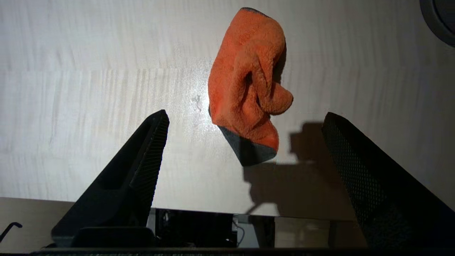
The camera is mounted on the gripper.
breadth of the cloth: 4.4 inches
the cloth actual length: 6.7 inches
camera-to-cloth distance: 9.9 inches
